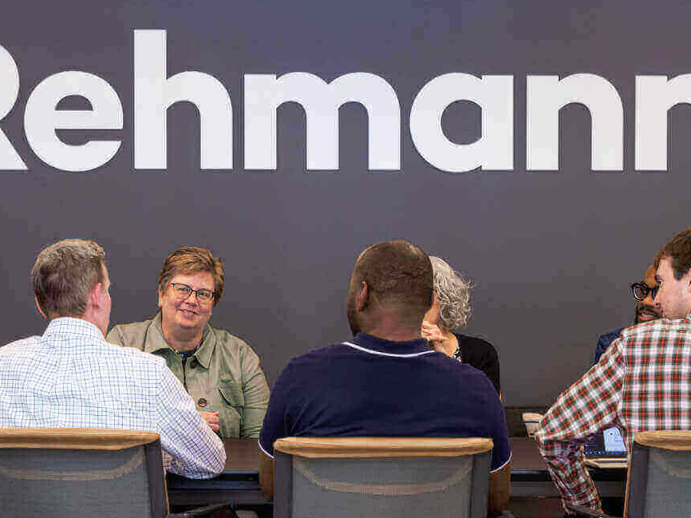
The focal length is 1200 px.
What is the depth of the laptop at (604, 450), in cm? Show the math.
Edge pixels: (585, 450), (627, 450)
True span ≈ 12.2 cm
Apparent span = 627 − 585 = 42 px
Distance from the camera = focal length × true span ÷ apparent span = 1200 × 12.2 ÷ 42 = 348.6 cm
